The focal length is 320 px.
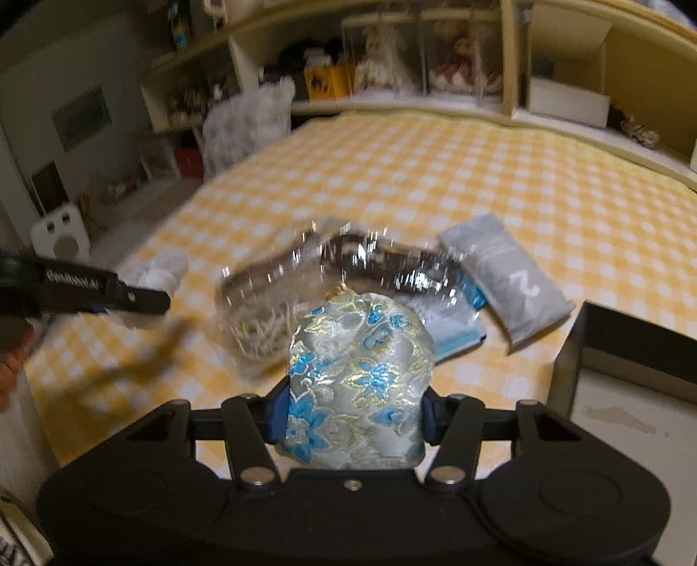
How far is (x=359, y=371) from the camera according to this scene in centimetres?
11.1

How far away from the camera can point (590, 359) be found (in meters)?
0.21

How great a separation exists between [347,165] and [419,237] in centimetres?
19.8

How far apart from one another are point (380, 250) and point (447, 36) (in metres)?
0.61

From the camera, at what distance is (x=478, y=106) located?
0.53 meters

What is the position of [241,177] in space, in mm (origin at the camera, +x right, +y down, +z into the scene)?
(-186, -203, 476)

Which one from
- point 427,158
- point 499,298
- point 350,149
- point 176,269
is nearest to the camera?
point 176,269

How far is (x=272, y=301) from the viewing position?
27.3 cm

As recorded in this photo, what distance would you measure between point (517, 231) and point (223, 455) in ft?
1.18

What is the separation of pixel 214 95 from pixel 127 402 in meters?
1.00

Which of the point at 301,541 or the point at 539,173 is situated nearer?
the point at 301,541

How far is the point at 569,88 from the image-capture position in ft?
1.39

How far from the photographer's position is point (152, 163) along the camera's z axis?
1.35 m

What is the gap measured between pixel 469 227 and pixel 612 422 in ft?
0.77

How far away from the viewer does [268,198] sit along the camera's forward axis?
423 millimetres

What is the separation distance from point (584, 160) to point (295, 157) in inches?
19.14

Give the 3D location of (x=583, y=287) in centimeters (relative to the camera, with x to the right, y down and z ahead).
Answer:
(22.3, -1.5, 26.1)

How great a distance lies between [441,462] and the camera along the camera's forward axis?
0.06 meters

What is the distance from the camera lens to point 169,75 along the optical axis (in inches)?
38.59

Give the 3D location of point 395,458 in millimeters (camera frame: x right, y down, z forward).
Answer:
(13, 53, 100)

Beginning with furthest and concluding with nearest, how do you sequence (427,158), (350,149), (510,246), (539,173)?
1. (350,149)
2. (427,158)
3. (539,173)
4. (510,246)

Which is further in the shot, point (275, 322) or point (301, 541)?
point (275, 322)

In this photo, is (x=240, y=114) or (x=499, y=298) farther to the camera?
(x=240, y=114)
